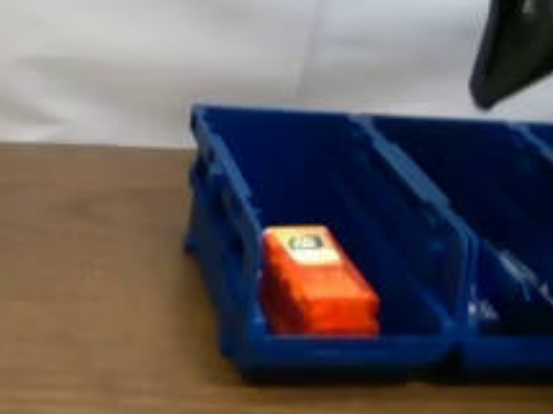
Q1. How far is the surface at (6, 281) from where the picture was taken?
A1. 43.5 centimeters

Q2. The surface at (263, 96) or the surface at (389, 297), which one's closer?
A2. The surface at (389, 297)

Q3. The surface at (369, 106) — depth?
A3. 65.6 centimeters

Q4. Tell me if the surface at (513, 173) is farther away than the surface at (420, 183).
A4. Yes

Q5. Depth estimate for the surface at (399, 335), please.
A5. 42.8 centimeters

